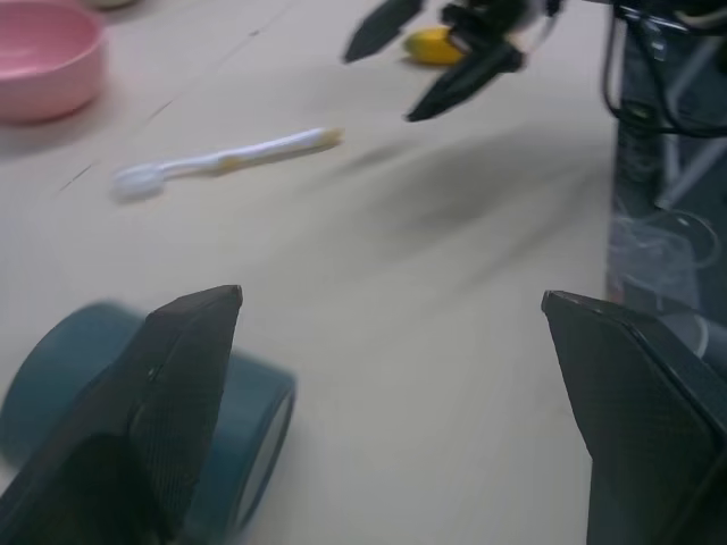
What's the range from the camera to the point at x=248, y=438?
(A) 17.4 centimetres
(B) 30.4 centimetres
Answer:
(A)
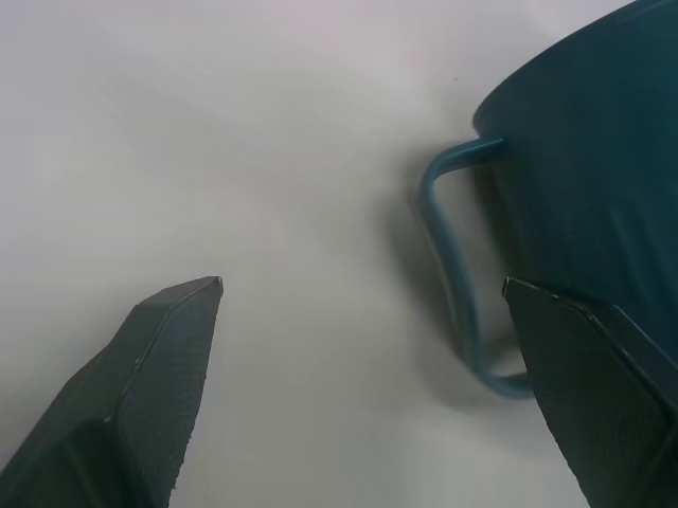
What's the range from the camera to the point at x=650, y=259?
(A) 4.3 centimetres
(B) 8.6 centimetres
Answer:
(B)
